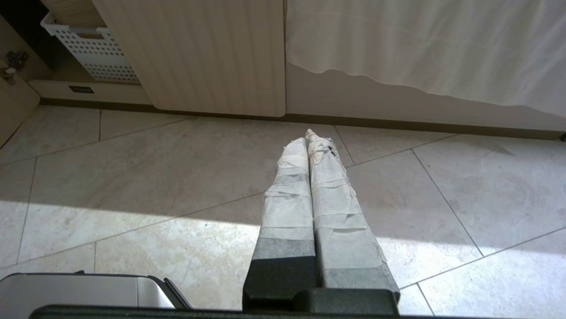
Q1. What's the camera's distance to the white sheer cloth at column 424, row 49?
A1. 63.2 cm.

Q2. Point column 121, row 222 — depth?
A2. 76.0 cm.

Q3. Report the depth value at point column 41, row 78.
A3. 93.1 cm.

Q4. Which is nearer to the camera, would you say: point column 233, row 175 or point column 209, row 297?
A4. Point column 209, row 297.

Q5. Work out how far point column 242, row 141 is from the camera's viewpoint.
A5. 88.8 cm.

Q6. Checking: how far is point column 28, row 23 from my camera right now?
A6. 98.5 cm.

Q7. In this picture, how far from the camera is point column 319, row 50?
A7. 65.5 cm.

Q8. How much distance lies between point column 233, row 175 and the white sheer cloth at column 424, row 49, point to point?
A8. 57.5 cm.

